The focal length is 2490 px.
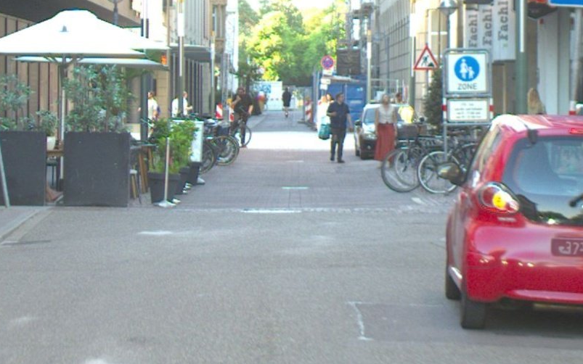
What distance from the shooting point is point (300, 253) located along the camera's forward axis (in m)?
25.0

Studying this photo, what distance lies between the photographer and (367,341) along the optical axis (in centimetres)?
1614

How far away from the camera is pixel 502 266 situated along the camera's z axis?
640 inches

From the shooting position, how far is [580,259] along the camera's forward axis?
16.2 m

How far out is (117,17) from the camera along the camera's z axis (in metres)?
39.1

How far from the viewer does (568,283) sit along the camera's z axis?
16.2 m

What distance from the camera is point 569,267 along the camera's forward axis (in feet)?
53.3

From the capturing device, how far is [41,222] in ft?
98.9
